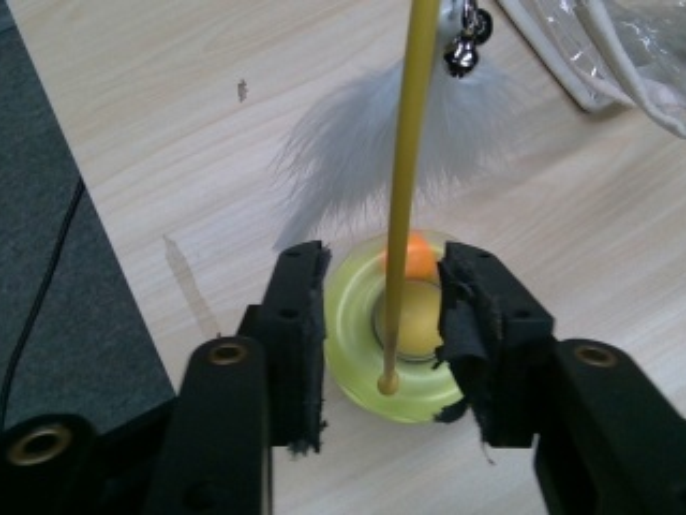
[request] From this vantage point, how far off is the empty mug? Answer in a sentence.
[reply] I can't tell, because I don't see any empty mug.
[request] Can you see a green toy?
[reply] yes
